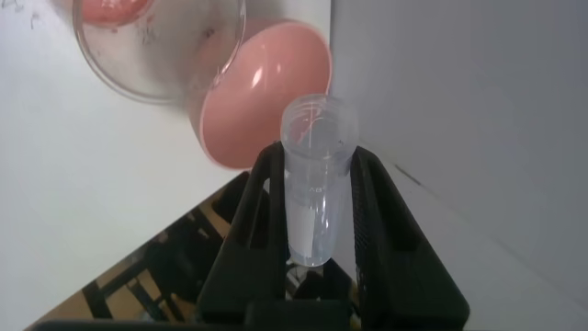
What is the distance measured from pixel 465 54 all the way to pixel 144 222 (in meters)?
0.385

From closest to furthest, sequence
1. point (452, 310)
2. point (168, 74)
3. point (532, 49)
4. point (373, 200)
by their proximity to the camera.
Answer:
1. point (452, 310)
2. point (373, 200)
3. point (532, 49)
4. point (168, 74)

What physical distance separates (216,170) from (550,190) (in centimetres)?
36.1

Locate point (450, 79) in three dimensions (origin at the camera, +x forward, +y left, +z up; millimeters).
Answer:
(286, -153, 86)

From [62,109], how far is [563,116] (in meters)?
0.386

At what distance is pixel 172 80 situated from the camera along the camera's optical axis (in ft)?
0.882

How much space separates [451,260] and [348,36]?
375 mm

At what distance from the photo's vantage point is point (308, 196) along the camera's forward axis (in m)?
0.131

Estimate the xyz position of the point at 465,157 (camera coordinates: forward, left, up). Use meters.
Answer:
(0.330, -0.193, 0.012)

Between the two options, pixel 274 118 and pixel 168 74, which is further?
pixel 274 118

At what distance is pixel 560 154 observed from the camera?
0.815ft

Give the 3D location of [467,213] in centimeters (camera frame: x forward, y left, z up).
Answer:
(38.2, -22.6, -5.8)

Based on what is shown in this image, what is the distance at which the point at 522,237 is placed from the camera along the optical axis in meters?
0.334

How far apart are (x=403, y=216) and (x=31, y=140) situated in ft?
0.876

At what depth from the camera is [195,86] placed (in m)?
0.245

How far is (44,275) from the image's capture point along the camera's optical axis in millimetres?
310

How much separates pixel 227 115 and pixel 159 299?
29.03 inches

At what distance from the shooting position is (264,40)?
0.885 feet

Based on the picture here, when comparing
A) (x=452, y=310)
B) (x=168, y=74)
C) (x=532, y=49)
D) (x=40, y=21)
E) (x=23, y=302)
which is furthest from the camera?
(x=23, y=302)

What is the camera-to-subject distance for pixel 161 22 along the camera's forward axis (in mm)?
231

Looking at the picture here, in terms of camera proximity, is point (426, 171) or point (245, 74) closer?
point (245, 74)

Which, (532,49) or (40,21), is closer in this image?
(40,21)

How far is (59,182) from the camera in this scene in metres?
0.256
